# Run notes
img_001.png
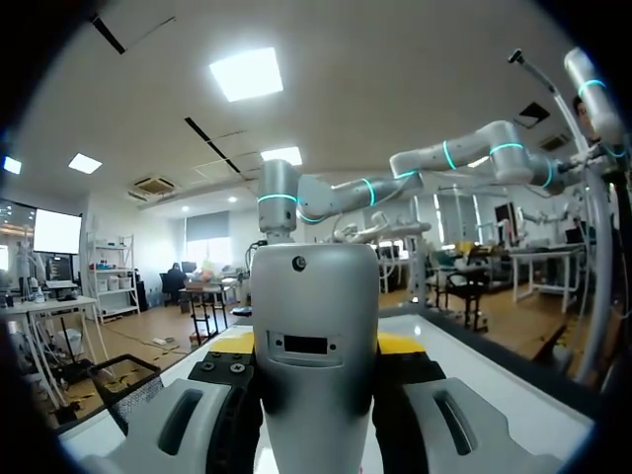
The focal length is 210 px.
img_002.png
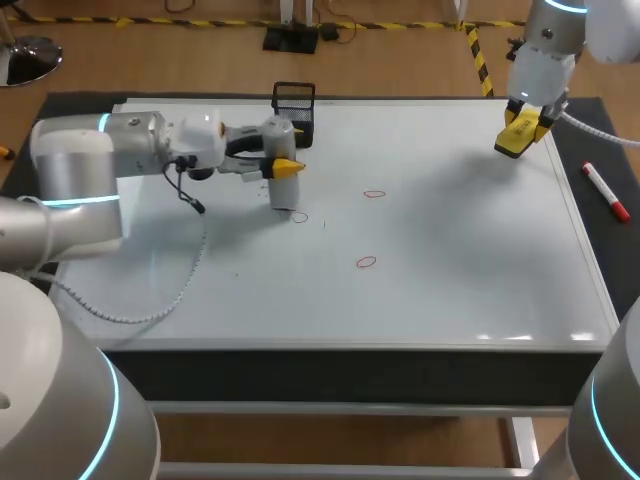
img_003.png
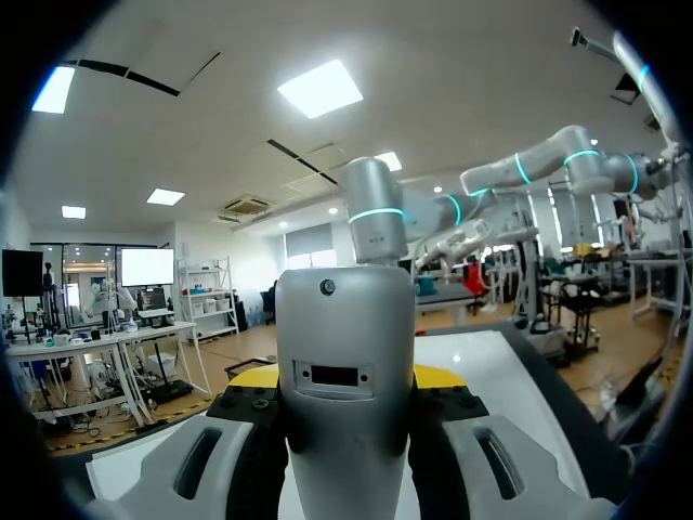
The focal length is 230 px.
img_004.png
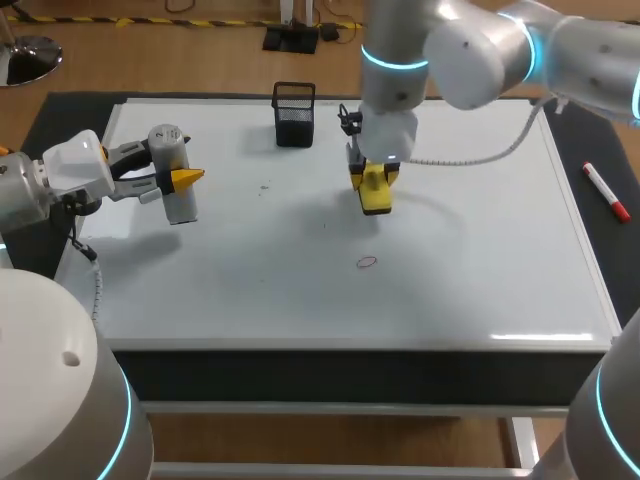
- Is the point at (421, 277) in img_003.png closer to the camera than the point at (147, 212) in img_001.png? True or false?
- true
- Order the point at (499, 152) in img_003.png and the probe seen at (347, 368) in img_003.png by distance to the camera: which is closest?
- the probe seen at (347, 368) in img_003.png
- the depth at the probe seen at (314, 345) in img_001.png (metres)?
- 0.07 m
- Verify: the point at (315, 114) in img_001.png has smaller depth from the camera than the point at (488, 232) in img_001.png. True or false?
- true
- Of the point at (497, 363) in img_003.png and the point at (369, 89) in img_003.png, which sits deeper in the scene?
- the point at (369, 89) in img_003.png
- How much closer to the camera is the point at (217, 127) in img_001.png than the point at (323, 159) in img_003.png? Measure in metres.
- 0.87 m
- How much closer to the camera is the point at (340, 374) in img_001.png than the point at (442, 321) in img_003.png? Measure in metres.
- 3.21 m
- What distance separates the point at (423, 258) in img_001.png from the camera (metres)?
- 2.04 m
